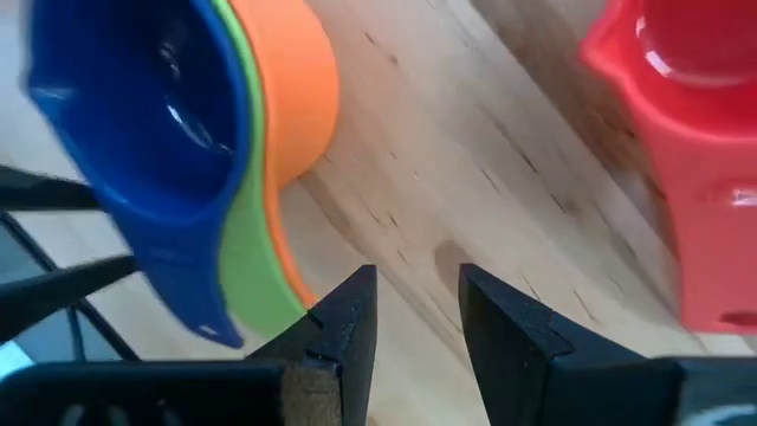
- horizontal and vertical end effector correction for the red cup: 6.8 centimetres right, 5.2 centimetres up
